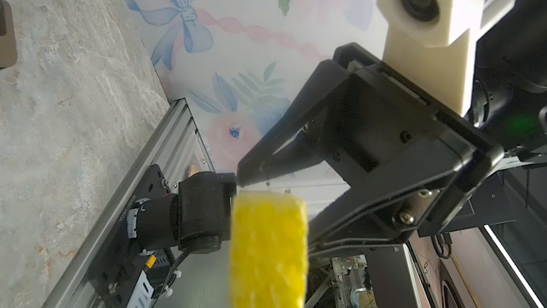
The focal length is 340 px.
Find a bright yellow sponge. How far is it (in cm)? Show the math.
Location: (269, 217)
Edges: (231, 293), (304, 293)
Span in the image = 304 - 231 = 73 px
Actual span ≈ 1.5 cm
Depth = focal length × actual span / span in the image = 340 × 1.5 / 73 = 7.0 cm
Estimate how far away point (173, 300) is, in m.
0.516
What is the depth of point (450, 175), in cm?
15.5
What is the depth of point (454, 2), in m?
0.120
